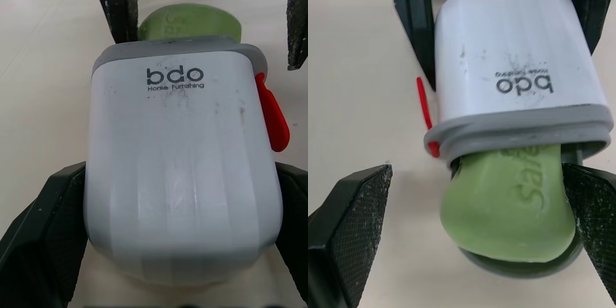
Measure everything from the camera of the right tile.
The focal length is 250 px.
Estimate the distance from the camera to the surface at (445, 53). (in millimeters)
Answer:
96mm
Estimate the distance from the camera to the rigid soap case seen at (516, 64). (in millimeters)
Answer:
91mm
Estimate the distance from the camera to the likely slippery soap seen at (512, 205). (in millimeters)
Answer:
83mm
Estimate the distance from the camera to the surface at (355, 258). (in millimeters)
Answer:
65mm
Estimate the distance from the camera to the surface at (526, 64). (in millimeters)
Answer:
91mm
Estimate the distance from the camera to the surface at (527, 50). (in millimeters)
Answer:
94mm
